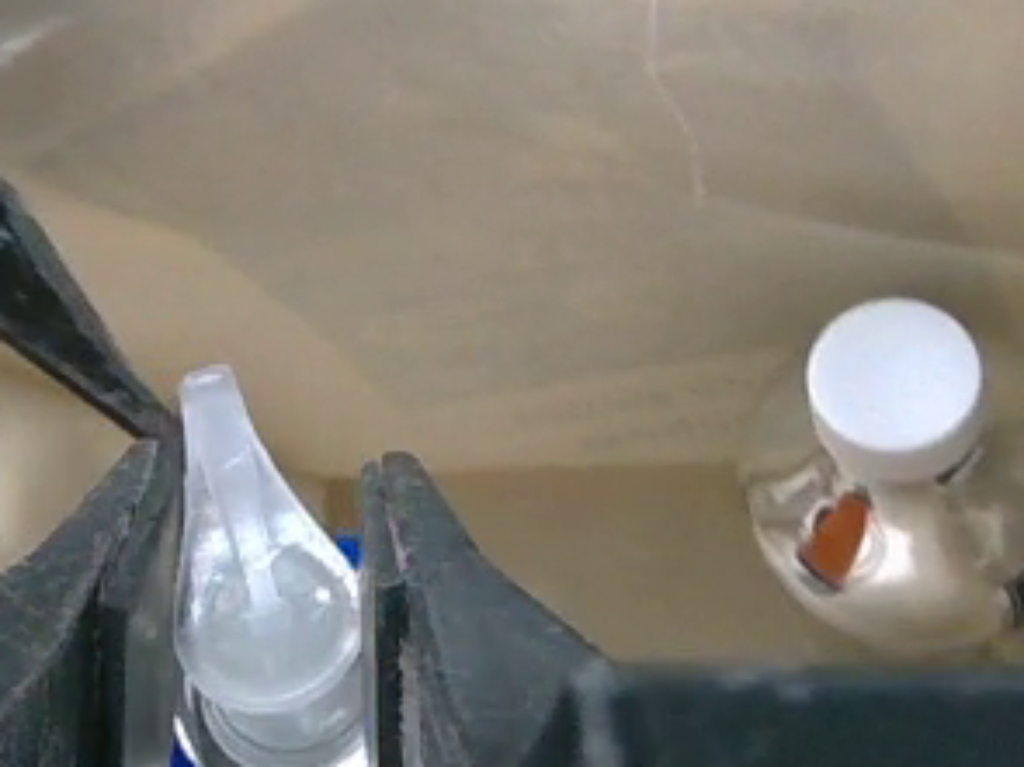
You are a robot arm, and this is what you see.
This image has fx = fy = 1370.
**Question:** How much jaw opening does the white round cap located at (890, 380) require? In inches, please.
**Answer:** 1.2 inches

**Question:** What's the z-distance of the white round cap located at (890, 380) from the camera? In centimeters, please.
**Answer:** 24.8 centimeters

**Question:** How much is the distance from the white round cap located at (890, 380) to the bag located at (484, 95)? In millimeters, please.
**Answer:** 91 millimeters

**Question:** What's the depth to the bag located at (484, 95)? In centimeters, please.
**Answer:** 26.2 centimeters

